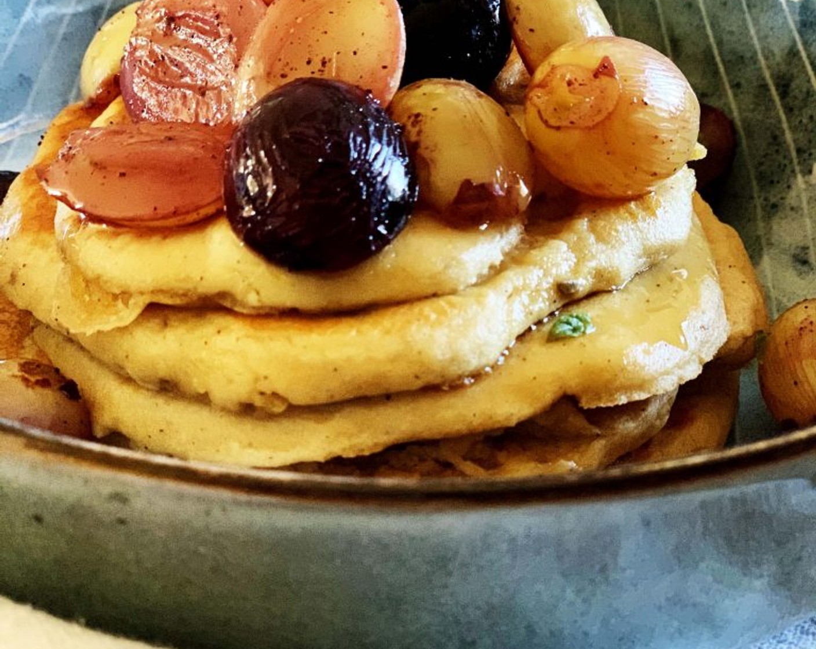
The golden brown pancake seen at [443, 412] appears at a camera distance of 174 millimetres.
Taking depth into account, the golden brown pancake seen at [443, 412] and the caramelized grape seen at [317, 177] are 33 millimetres apart.
The distance between the camera and the caramelized grape seen at [317, 177] comes out to 161 millimetres.
The segment joining the spot at [201, 431] and the spot at [565, 490] has a length of 55 millimetres.
